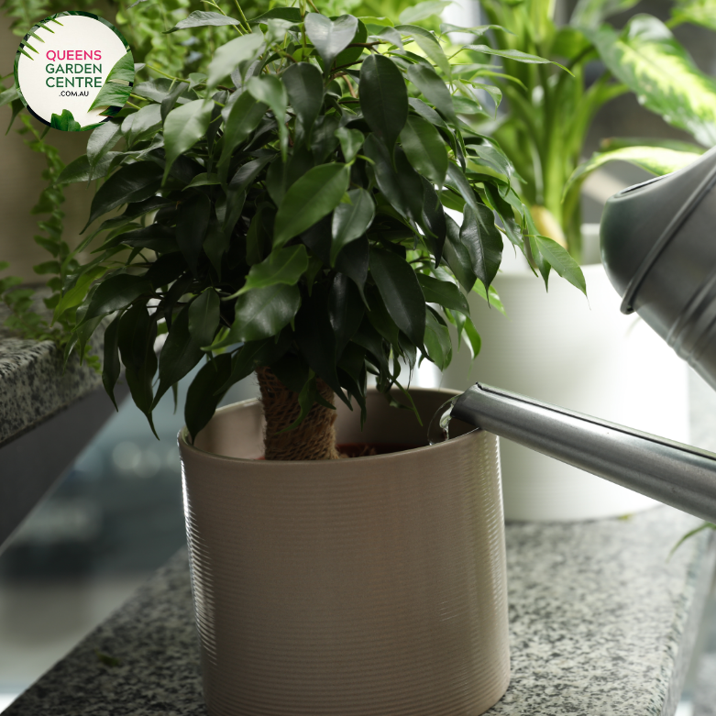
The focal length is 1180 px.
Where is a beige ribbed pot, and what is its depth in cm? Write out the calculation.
Position in the image: (346, 570)
Opposite edges: (187, 523), (506, 614)
Size in the image = √((506 − 187)² + (614 − 523)²) = 332 px
Actual size ≈ 15.1 cm
Distance = focal length × actual size / size in the image = 1180 × 15.1 / 332 = 53.7 cm
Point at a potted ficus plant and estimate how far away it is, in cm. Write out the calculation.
Position in the image: (313, 312)
Opposite edges: (264, 15), (363, 713)
Size in the image = √((363 − 264)² + (713 − 15)²) = 705 px
Actual size ≈ 31.6 cm
Distance = focal length × actual size / size in the image = 1180 × 31.6 / 705 = 52.9 cm
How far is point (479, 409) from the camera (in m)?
0.559
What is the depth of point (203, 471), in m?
0.544
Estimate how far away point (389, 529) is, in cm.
53.0
